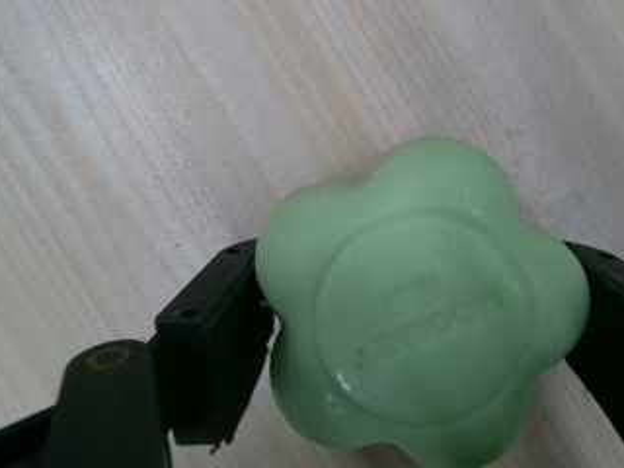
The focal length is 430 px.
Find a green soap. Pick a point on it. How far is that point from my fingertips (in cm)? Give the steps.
Where the fingertips would meet: pixel (403, 258), depth: about 11.2 cm
Green soap: pixel (426, 293), depth: about 6.2 cm
Ahead = object depth - fingertip depth = 6.2 - 11.2 = -5.0 cm
Right of the fingertips: about -0.1 cm
Down from the fingertips: about 0.2 cm
Straight-line distance = sqrt(ahead^2 + right^2 + down^2) = sqrt((-5.0)^2 + (-0.1)^2 + 0.2^2) = 5.0 cm
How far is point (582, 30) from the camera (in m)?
0.106
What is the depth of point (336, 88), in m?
0.106
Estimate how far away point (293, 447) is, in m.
0.114
